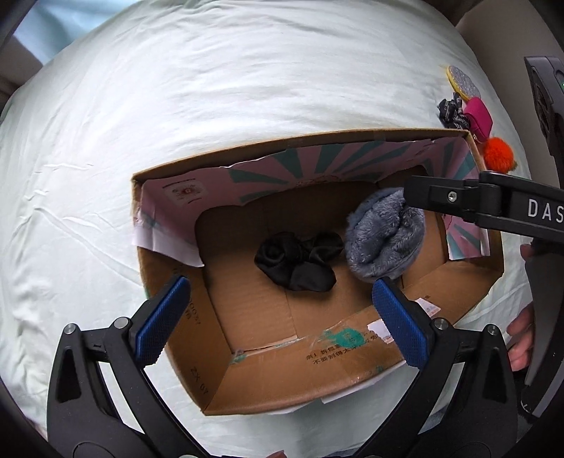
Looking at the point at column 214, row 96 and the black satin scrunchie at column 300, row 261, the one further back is the point at column 214, row 96.
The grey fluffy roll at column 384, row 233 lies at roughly 6 inches from the camera.
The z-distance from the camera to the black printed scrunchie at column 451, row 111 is 9 inches.
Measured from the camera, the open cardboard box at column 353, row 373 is 5 inches away.
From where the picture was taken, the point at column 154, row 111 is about 9 inches away.
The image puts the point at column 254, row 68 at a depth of 10 inches.
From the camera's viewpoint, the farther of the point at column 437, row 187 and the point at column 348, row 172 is the point at column 348, row 172.
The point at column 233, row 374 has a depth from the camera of 6 inches.
